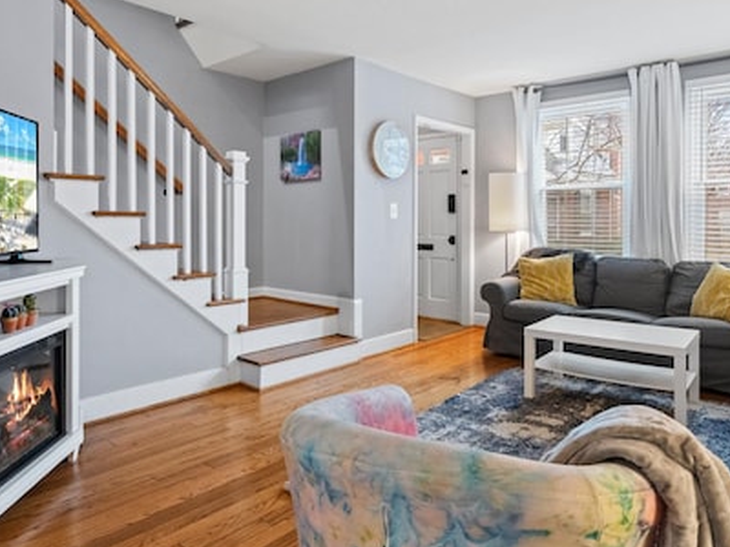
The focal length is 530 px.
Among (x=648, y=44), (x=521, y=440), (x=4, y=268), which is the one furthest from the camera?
(x=648, y=44)

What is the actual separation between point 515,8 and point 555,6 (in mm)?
243

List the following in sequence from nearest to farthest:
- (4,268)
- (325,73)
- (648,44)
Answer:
(4,268) < (648,44) < (325,73)

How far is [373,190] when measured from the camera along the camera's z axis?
4.40m

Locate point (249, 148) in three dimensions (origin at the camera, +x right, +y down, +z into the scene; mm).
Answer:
(-1102, -1220, 5084)

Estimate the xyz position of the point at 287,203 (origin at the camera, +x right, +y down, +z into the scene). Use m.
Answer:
(-0.71, -0.67, 4.97)

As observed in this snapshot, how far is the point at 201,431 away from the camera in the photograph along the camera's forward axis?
304cm

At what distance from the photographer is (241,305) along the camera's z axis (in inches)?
150

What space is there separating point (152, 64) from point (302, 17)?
1683 millimetres

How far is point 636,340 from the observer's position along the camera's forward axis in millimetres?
2884

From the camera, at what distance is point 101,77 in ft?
12.8

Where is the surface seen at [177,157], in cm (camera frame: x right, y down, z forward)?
(-158, -101, 456)

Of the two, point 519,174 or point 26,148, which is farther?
point 519,174

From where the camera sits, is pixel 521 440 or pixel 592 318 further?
pixel 592 318

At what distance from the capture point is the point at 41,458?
2.41 metres

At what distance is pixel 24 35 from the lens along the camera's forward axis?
9.13ft

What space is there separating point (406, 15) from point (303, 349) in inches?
96.2

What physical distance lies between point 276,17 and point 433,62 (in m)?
1.45

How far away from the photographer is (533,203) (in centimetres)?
500

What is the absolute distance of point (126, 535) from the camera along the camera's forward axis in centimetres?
210

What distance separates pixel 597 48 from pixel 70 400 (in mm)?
4080

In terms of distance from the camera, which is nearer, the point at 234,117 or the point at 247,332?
the point at 247,332

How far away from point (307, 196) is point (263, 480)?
110 inches
